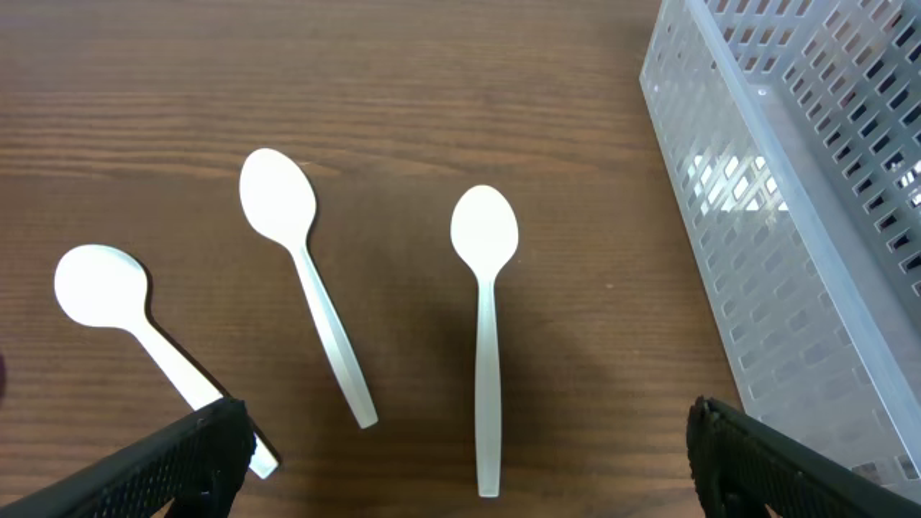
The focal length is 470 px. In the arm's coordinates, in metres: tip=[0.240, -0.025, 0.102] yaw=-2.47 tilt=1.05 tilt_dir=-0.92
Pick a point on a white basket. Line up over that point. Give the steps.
White basket: at (782, 79)
Going straight down, the gripper lands at: (447, 500)
Offset right in the picture ≈ 0.236 m
Offset up in the picture ≈ 0.275 m
Picture right, in the arm's axes = (cos(yaw), sin(yaw)) = (cos(-2.47), sin(-2.47)) = (-0.783, -0.622)
Picture up, in the arm's axes = (-sin(yaw), cos(yaw)) = (0.622, -0.783)
Move = offset right × picture right + offset up × picture up = 0.236 × (-0.783, -0.622) + 0.275 × (0.622, -0.783) = (-0.014, -0.362) m
New position = tip + move = (0.240, -0.025) + (-0.014, -0.362) = (0.226, -0.387) m
Distance to move = √((-0.014)² + (-0.362)²) = 0.362 m
Lined up already (within 0.02 m)? 0.362 ≥ 0.02, so no
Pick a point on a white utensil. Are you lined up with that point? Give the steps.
White utensil: at (277, 193)
Going straight down, the gripper lands at: (447, 500)
Offset right in the picture ≈ -0.100 m
Offset up in the picture ≈ 0.152 m
Picture right, in the arm's axes = (cos(yaw), sin(yaw)) = (cos(-2.47), sin(-2.47)) = (-0.783, -0.622)
Picture up, in the arm's axes = (-sin(yaw), cos(yaw)) = (0.622, -0.783)
Move = offset right × picture right + offset up × picture up = -0.100 × (-0.783, -0.622) + 0.152 × (0.622, -0.783) = (0.173, -0.057) m
New position = tip + move = (0.240, -0.025) + (0.173, -0.057) = (0.413, -0.082) m
Distance to move = √(0.173² + (-0.057)²) = 0.182 m
Lined up (within 0.02 m)? 0.182 ≥ 0.02, so no
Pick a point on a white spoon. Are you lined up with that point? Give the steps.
White spoon: at (101, 278)
Going straight down, the gripper lands at: (447, 500)
Offset right in the picture ≈ -0.178 m
Offset up in the picture ≈ 0.097 m
Picture right, in the arm's axes = (cos(yaw), sin(yaw)) = (cos(-2.47), sin(-2.47)) = (-0.783, -0.622)
Picture up, in the arm's axes = (-sin(yaw), cos(yaw)) = (0.622, -0.783)
Move = offset right × picture right + offset up × picture up = -0.178 × (-0.783, -0.622) + 0.097 × (0.622, -0.783) = (0.200, 0.035) m
New position = tip + move = (0.240, -0.025) + (0.200, 0.035) = (0.440, 0.010) m
Distance to move = √(0.200² + 0.035²) = 0.203 m
Lined up (within 0.02 m)? 0.203 ≥ 0.02, so no
